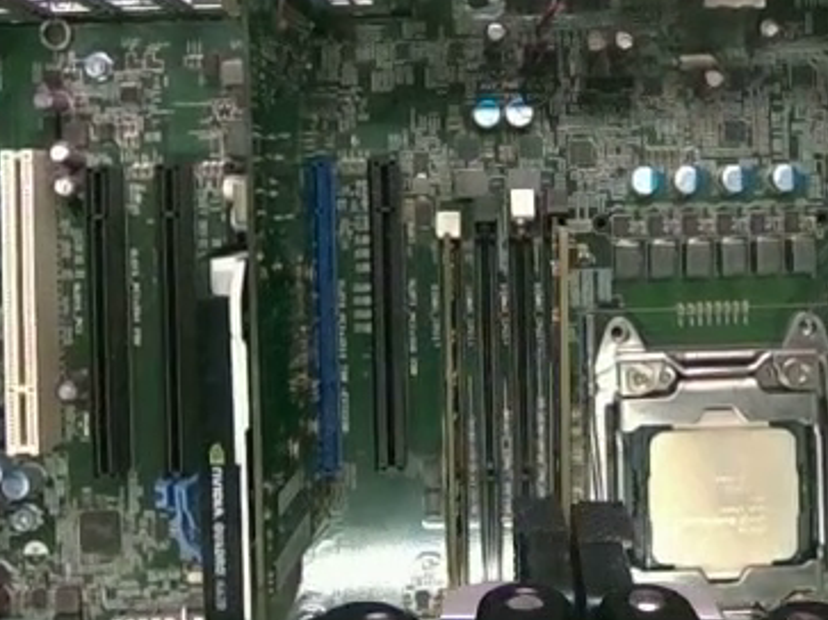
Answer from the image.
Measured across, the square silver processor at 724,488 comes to 0.04 metres.
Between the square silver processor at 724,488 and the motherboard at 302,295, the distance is 0.13 metres.
